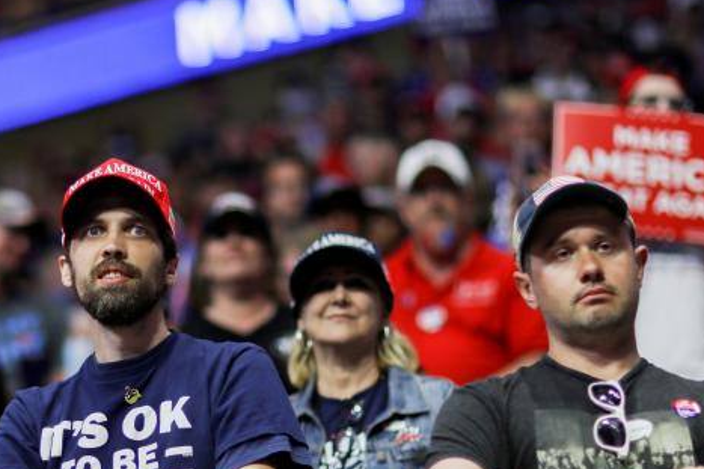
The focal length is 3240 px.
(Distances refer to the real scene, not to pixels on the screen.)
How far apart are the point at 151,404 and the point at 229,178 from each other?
12.2 meters

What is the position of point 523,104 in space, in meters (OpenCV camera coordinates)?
(0.83, -0.63, 15.70)

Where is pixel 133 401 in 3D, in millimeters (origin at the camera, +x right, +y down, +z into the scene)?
(-482, 369, 7137)

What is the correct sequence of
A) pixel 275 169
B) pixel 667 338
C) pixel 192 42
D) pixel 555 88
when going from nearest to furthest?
pixel 667 338 < pixel 275 169 < pixel 555 88 < pixel 192 42

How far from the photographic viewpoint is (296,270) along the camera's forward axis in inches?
354

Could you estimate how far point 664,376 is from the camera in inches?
268

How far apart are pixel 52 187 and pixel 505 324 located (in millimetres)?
14466

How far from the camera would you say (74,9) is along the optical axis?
26.4 meters

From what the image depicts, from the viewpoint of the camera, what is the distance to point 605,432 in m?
6.57

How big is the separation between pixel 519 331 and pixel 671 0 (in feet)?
30.1

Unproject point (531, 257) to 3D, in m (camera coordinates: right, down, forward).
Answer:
(0.39, 0.05, 7.03)

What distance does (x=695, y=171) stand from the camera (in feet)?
34.4

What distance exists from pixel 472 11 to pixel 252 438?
23.0ft

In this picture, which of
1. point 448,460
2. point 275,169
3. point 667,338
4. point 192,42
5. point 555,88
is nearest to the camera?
point 448,460

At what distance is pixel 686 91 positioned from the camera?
1486 cm

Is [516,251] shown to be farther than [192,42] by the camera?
No

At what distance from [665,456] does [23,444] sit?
153 centimetres

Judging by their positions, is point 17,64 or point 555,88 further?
point 17,64

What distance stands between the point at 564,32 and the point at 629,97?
8.60 meters

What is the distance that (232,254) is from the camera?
36.1 feet

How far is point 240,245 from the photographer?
11.0 m

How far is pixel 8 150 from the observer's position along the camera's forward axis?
2841cm

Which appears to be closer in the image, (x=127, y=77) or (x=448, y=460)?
(x=448, y=460)
